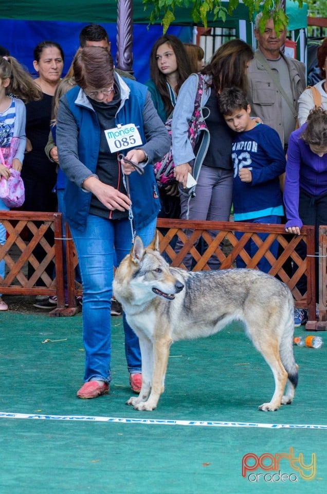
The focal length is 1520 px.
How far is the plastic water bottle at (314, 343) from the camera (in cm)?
1283.0
